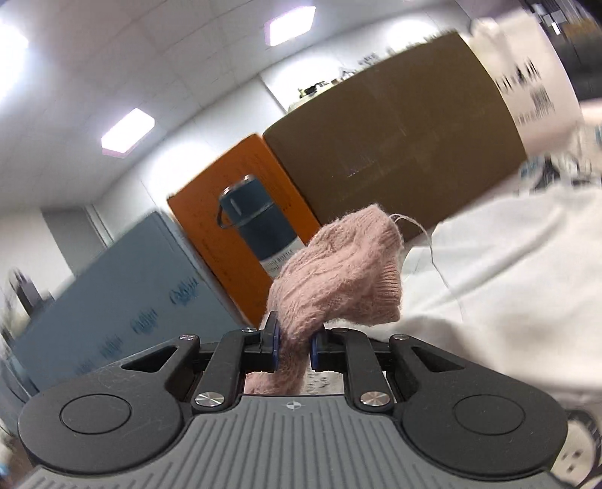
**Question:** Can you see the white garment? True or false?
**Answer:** True.

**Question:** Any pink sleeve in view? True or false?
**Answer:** True.

